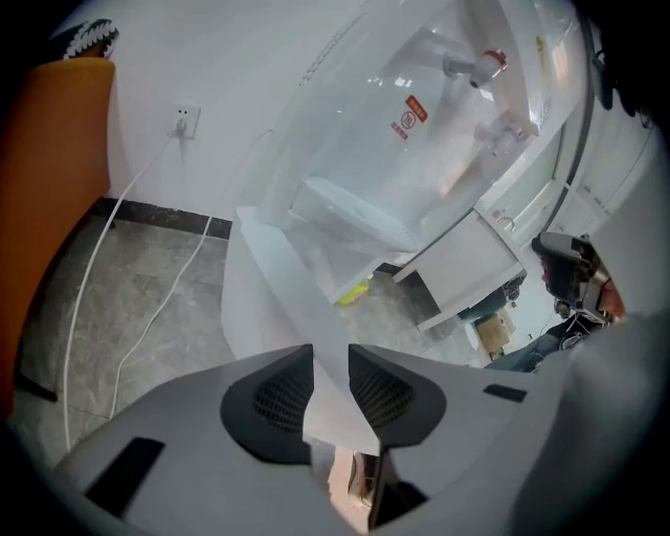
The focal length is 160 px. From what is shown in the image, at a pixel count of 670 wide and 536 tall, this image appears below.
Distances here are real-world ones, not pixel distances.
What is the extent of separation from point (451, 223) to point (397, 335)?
784mm

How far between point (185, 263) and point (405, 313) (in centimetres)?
117.1

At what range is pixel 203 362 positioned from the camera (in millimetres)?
278

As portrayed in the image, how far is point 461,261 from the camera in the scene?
834mm

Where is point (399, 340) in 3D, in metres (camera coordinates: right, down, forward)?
(0.375, 0.417, 0.812)

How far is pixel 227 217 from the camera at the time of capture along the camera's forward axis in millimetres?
450

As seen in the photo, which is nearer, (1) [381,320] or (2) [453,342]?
(1) [381,320]

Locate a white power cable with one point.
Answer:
(85, 278)

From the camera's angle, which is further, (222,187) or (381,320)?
(381,320)

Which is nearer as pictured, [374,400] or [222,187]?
[374,400]

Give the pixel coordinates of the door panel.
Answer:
(282, 305)

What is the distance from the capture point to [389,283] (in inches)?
43.18

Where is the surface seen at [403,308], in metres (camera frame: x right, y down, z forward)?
(0.484, 0.282, 1.016)

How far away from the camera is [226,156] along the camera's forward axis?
30.6cm

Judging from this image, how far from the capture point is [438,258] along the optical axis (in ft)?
3.13

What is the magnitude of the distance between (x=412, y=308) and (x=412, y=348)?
12.94 inches

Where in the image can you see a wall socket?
(184,117)

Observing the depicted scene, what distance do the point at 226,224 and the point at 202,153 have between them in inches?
9.58

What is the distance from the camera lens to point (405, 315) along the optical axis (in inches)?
38.81

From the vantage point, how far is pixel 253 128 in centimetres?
27.5
